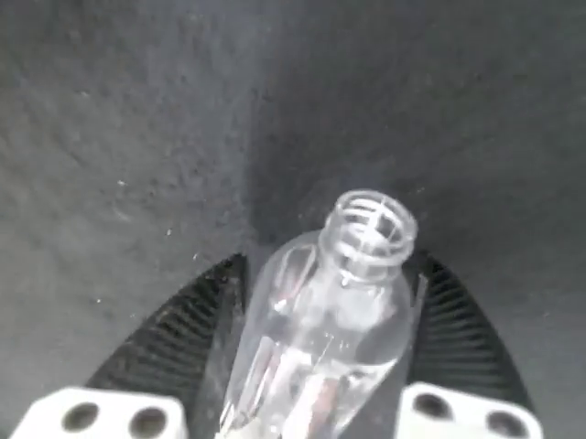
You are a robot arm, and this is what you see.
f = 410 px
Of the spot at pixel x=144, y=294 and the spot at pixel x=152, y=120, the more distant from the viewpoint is the spot at pixel x=144, y=294.
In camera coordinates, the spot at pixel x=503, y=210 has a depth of 106 millimetres.
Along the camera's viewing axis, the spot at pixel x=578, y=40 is 80 millimetres out.
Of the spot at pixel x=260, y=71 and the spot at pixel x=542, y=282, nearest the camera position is the spot at pixel x=260, y=71.
